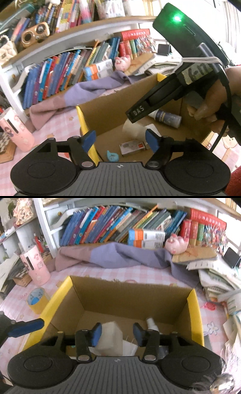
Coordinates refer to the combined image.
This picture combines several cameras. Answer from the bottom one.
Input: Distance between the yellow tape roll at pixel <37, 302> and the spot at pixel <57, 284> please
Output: ~12.7 centimeters
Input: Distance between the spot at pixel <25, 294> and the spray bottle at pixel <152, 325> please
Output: ~51.2 centimeters
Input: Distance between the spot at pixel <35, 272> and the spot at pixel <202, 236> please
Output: ~76.4 centimeters
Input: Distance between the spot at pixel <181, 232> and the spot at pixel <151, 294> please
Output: ~39.0 centimeters
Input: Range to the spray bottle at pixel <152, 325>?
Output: Estimated at 22.4 centimeters.
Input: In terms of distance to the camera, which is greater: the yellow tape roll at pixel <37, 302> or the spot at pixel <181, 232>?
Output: I'd go with the spot at pixel <181, 232>.
